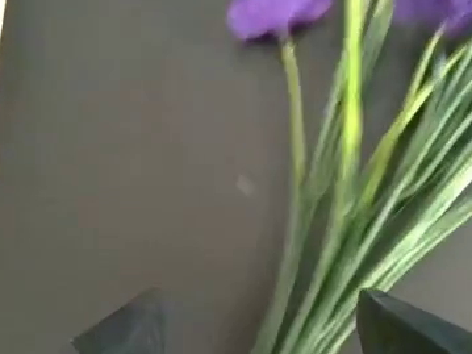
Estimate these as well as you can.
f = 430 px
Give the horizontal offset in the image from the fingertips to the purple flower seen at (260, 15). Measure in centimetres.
Left by 0.1 centimetres
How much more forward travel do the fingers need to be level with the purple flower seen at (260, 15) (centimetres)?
About 6.5 centimetres
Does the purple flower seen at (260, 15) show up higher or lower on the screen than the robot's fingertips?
Higher
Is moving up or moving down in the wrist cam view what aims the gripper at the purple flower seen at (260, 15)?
Up
